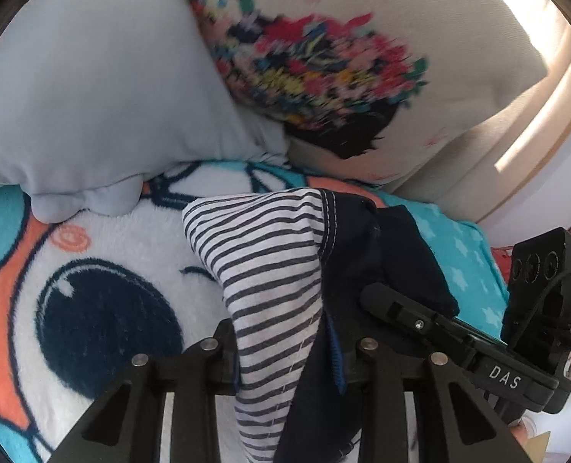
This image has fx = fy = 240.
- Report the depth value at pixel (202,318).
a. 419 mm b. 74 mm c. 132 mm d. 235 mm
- c
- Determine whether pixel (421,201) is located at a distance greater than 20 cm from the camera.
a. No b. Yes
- b
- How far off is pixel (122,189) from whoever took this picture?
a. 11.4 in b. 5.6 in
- b
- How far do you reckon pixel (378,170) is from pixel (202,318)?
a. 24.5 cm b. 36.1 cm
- a
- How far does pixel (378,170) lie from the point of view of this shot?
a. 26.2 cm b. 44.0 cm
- a
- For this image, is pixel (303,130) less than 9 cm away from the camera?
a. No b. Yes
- a
